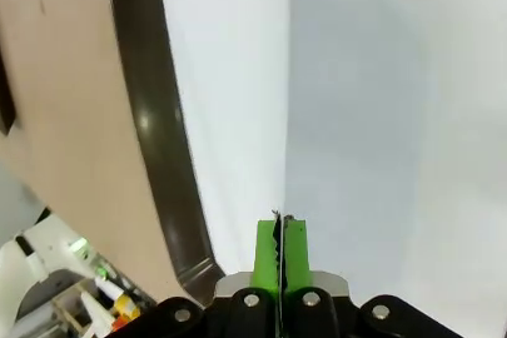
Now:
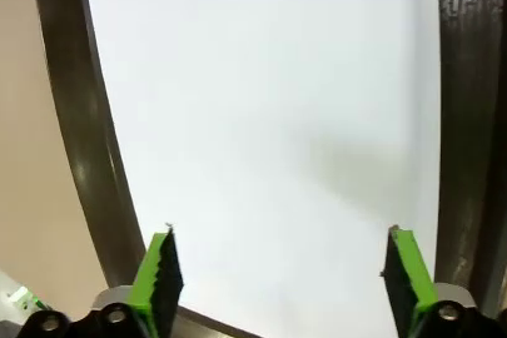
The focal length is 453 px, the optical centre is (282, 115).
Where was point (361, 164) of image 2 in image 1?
[458, 157]
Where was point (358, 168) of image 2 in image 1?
[455, 161]
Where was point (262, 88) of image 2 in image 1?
[352, 60]
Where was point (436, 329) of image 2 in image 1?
on the gripper
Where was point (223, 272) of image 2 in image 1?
hidden
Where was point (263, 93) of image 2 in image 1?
[353, 66]
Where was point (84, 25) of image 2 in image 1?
out of view
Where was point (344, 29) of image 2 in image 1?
[454, 1]
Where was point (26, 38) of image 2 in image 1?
out of view
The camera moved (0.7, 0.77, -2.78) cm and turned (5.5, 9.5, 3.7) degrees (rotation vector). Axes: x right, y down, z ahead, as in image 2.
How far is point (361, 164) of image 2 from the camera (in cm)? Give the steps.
Match in image 1: (458, 157)
Lens distortion: too large to triangulate
Depth: about 21.6 cm
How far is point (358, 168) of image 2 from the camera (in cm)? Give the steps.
Match in image 1: (455, 161)
Lens distortion: too large to triangulate
Depth: about 21.8 cm
